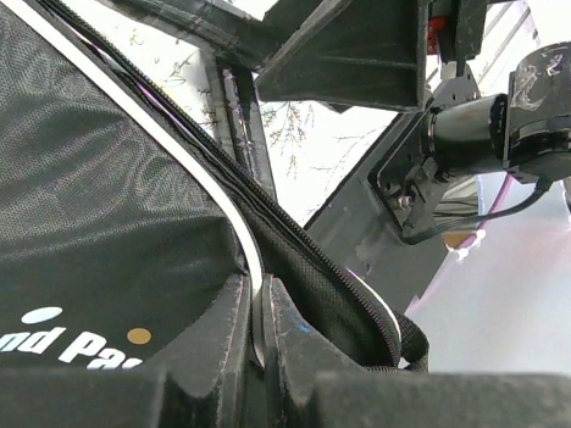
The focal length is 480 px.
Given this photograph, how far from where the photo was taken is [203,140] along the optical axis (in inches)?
6.43

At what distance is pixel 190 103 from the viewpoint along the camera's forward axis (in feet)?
0.876

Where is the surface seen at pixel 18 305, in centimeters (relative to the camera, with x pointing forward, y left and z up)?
(17.2, 9.9, -3.4)

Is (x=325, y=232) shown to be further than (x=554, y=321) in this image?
No

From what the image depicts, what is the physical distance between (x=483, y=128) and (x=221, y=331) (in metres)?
0.337

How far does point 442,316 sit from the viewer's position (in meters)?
0.427

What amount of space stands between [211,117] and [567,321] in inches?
22.76

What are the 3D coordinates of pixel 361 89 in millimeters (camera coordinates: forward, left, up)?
(225, -35, 57)

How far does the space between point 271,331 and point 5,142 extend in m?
0.131

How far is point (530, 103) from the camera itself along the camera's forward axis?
33.9 centimetres

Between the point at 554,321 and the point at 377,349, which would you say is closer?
the point at 377,349

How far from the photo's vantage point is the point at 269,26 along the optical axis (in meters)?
0.257

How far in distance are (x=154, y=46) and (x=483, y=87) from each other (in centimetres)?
38.8

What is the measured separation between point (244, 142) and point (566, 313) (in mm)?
560

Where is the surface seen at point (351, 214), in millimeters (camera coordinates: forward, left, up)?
(355, -48, 0)

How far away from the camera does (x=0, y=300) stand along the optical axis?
0.170 metres

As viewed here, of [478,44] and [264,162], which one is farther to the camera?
[264,162]

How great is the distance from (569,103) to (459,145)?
3.50 inches

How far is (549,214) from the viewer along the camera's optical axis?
2.016 feet

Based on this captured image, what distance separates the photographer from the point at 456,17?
0.197 m

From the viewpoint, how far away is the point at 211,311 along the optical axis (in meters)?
0.110

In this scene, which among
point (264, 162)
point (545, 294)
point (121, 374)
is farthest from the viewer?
point (545, 294)

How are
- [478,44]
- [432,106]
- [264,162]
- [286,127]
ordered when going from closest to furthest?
[478,44], [264,162], [286,127], [432,106]
